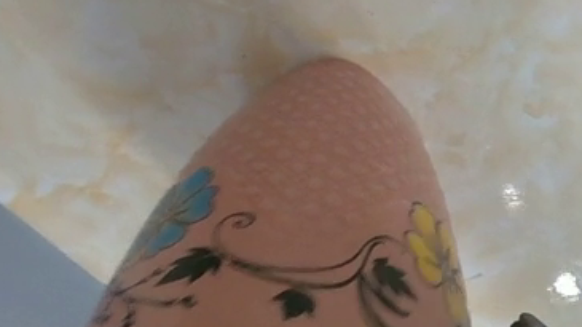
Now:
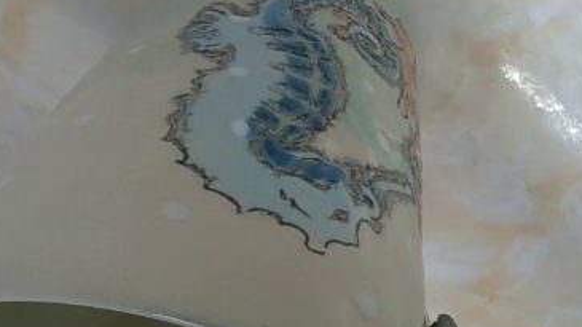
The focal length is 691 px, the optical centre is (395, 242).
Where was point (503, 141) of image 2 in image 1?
out of view
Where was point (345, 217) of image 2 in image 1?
moved
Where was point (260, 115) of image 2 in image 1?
moved
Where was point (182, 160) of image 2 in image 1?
moved
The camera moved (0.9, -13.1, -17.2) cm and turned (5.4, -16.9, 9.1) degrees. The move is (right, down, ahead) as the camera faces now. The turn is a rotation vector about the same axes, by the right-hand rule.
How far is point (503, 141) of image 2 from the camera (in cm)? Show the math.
Same point in image 1: out of view, so can't triangulate
Depth ≈ 23.2 cm
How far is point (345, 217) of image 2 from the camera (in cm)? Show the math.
Same point in image 1: it moved, so can't triangulate
Depth ≈ 11.0 cm
